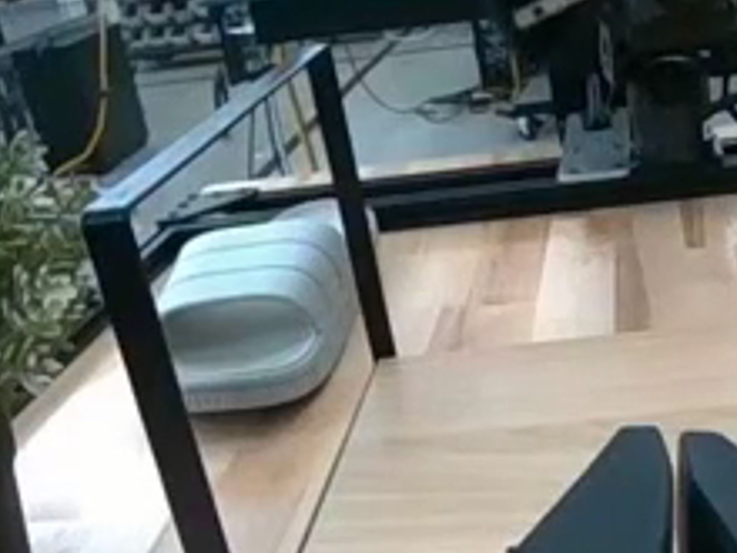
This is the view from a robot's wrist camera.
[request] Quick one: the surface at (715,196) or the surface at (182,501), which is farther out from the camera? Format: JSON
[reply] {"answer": "surface at (715,196)"}
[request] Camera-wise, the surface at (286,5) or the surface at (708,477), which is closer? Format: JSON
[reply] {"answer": "surface at (708,477)"}
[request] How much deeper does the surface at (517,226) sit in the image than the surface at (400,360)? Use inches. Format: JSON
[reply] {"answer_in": 11.5}
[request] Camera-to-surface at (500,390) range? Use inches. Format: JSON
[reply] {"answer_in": 17.1}
